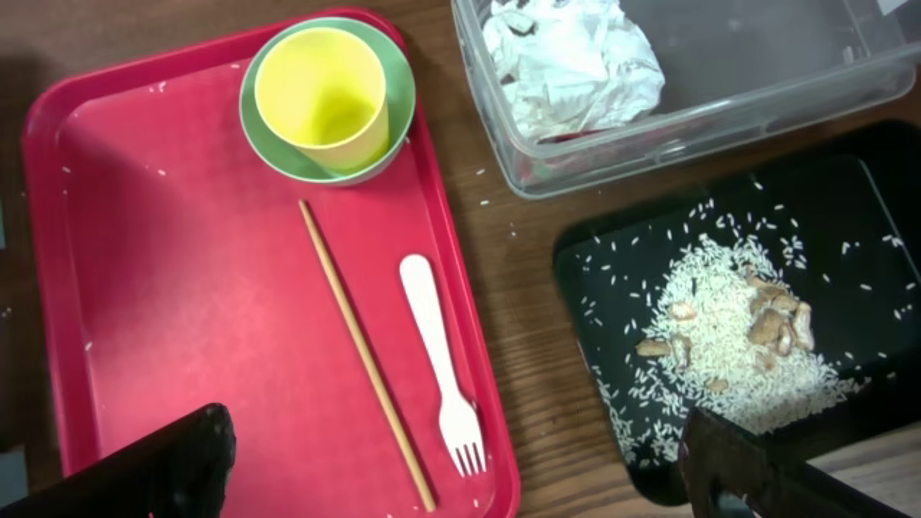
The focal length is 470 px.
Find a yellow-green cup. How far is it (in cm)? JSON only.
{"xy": [321, 85], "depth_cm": 30.7}
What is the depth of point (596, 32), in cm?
31.7
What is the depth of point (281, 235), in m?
0.348
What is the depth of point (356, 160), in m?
0.289
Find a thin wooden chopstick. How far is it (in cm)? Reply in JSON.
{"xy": [410, 459], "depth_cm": 32.0}
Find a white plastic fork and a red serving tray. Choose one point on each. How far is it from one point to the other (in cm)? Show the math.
White plastic fork: at (462, 433), depth ≈ 32.0 cm
Red serving tray: at (193, 318), depth ≈ 34.1 cm
Gap across the image ≈ 21.1 cm
Depth gap = 34.1 − 32.0 = 2.1 cm
Total distance = √(gap across the image² + depth gap²) = √(21.1² + 2.1²) = 21.2 cm
